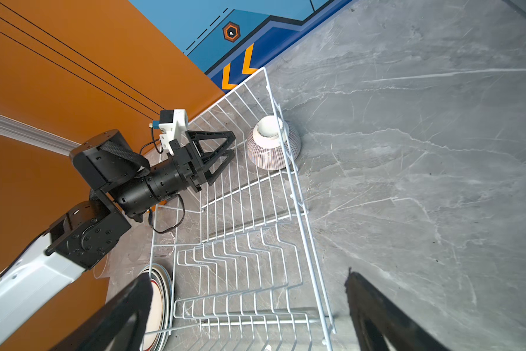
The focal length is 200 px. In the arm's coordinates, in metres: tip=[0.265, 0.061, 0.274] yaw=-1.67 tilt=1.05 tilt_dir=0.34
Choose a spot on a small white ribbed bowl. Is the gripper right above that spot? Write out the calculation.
Small white ribbed bowl: pixel (264, 140)
Going straight down, the gripper lands at: (353, 271)
Gap right in the image ~ -0.093 m
Gap up in the image ~ 0.205 m
Image right, in the arm's axes = (cos(yaw), sin(yaw)) = (cos(-1.67), sin(-1.67)) = (-0.099, -0.995)
Image up, in the arm's axes = (-sin(yaw), cos(yaw)) = (0.995, -0.099)
Move = gap right * image right + gap up * image up = -0.093 * (-0.099, -0.995) + 0.205 * (0.995, -0.099) = (0.213, 0.072) m
Target = tip + move = (0.265, 0.061) + (0.213, 0.072) = (0.478, 0.133) m
Length of the move = sqrt(0.213**2 + 0.072**2) = 0.225 m
Lined up (within 0.02 m)? 0.225 >= 0.02, so no
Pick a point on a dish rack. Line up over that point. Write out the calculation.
Dish rack: pixel (246, 260)
Going straight down, the gripper lands at: (353, 271)
Gap right in the image ~ -0.192 m
Gap up in the image ~ 0.019 m
Image right, in the arm's axes = (cos(yaw), sin(yaw)) = (cos(-1.67), sin(-1.67)) = (-0.099, -0.995)
Image up, in the arm's axes = (-sin(yaw), cos(yaw)) = (0.995, -0.099)
Move = gap right * image right + gap up * image up = -0.192 * (-0.099, -0.995) + 0.019 * (0.995, -0.099) = (0.038, 0.189) m
Target = tip + move = (0.265, 0.061) + (0.038, 0.189) = (0.303, 0.250) m
Length of the move = sqrt(0.038**2 + 0.189**2) = 0.193 m
Lined up before the move (within 0.02 m)? 0.193 >= 0.02, so no
